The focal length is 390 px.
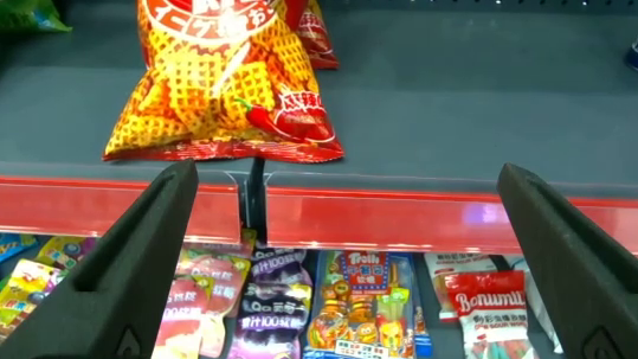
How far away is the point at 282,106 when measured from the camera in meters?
0.234

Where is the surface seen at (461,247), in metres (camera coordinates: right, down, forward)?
(0.092, 0.044, 0.249)

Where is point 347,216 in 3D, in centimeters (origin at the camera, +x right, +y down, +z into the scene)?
(1.8, 2.3, 24.1)

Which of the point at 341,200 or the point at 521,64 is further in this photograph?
the point at 521,64

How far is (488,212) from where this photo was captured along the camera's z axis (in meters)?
0.238

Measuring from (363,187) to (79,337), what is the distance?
19.2 centimetres

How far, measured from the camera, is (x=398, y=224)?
24.3 centimetres

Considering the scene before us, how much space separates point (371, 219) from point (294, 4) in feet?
0.491

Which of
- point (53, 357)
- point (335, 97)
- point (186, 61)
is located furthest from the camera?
point (335, 97)

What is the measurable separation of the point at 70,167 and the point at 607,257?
0.956ft

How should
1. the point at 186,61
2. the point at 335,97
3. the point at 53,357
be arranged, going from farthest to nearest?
the point at 335,97 > the point at 186,61 > the point at 53,357

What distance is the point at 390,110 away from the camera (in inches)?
12.33

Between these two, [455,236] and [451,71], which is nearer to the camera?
[455,236]

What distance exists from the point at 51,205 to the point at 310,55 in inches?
9.11

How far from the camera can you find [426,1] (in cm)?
46.6

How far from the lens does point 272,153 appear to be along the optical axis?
0.809 feet

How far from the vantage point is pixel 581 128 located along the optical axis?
0.301 meters

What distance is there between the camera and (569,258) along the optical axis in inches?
3.50

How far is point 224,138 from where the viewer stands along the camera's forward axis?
246mm

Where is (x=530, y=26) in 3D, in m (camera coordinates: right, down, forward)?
(0.236, -0.170, 0.434)

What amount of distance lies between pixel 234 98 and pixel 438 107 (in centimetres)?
17.3

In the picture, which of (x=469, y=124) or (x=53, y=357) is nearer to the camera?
(x=53, y=357)

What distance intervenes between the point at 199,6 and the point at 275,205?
126 millimetres
